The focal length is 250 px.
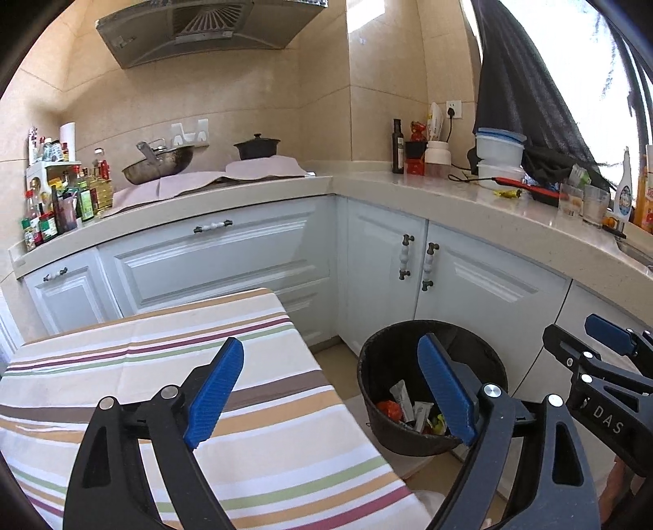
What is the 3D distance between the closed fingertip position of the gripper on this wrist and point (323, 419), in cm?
15.8

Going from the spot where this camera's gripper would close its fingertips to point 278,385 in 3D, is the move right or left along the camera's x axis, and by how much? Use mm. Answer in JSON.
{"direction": "left", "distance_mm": 62}

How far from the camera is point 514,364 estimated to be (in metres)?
0.384

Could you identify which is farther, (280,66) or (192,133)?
(280,66)

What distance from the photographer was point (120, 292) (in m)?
0.586

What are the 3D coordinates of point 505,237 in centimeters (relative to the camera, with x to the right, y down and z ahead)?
(29.3, -6.1, 34.0)

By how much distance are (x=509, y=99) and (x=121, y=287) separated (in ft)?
5.062

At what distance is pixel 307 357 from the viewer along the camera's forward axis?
322mm

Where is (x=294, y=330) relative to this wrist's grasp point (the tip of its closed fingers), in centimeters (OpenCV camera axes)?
(-5.4, 5.2, 24.3)

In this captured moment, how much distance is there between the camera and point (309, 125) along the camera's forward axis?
1.091 metres

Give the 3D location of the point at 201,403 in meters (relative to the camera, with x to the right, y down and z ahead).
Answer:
(-0.043, 0.044, 0.068)

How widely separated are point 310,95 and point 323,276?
2.921 ft

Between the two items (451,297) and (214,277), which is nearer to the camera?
(451,297)

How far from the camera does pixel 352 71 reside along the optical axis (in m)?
0.722

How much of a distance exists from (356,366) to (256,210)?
760mm

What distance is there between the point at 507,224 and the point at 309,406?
1.300 feet

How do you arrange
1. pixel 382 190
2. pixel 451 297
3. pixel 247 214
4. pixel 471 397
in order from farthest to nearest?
pixel 247 214
pixel 382 190
pixel 451 297
pixel 471 397

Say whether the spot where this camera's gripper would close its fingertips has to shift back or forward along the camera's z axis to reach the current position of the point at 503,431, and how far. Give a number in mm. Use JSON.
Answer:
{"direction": "back", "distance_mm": 82}

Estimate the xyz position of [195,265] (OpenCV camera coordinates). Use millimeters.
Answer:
(-413, -27, 692)

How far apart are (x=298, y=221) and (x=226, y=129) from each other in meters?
0.707

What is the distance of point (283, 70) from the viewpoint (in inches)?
39.00

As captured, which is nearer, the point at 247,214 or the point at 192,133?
the point at 247,214

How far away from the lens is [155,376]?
269 mm

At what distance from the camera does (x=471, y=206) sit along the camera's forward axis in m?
0.386

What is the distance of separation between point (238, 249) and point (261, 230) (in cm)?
9.4

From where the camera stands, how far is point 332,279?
0.978 meters

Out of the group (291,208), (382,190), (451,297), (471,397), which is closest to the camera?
(471,397)
